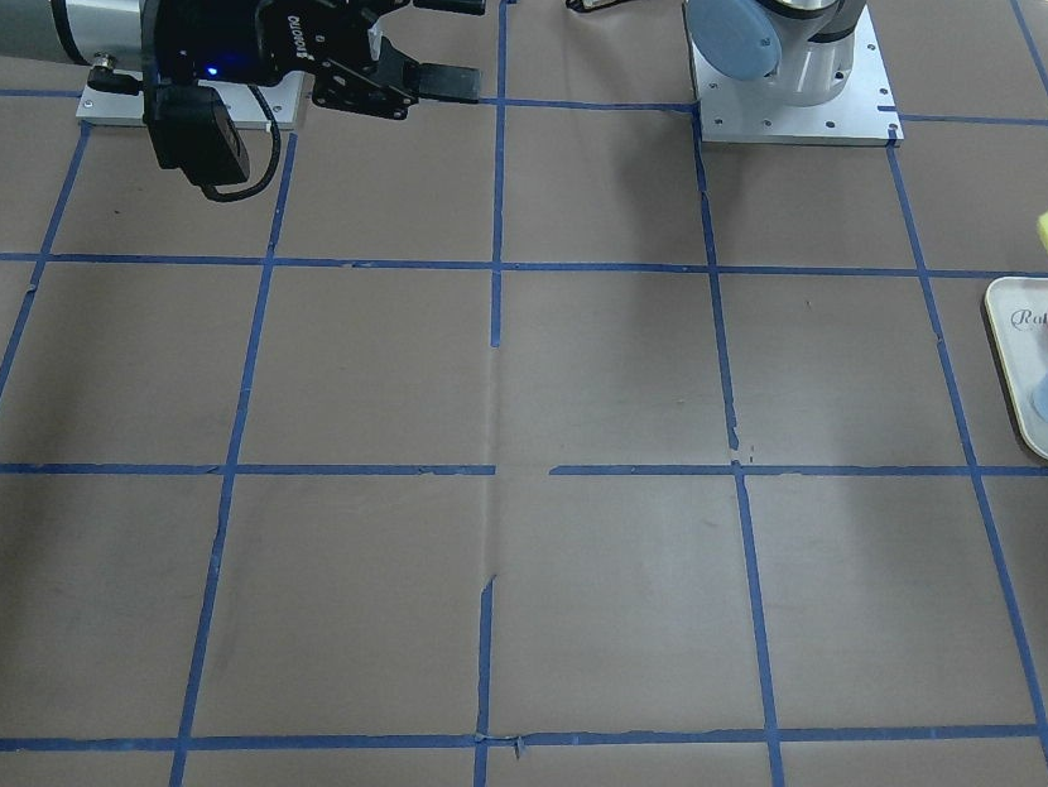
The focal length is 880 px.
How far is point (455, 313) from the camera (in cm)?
94.1
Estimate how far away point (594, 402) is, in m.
0.893
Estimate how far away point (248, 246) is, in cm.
96.5
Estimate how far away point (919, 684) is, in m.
0.771
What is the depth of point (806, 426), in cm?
89.3
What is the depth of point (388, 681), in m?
0.748
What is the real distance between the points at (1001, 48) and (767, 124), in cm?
37.7
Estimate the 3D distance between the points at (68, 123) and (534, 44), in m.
0.572
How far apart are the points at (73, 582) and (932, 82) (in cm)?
112.8
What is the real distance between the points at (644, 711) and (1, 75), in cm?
104.3
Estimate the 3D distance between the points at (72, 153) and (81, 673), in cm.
59.6
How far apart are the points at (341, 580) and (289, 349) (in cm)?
24.9
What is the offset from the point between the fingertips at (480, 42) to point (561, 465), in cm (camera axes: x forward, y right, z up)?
35.2, 4.5, -29.4
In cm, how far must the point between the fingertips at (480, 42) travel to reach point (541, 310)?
46.1
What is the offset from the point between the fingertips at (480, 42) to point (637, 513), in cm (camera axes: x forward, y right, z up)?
33.0, 11.8, -33.7
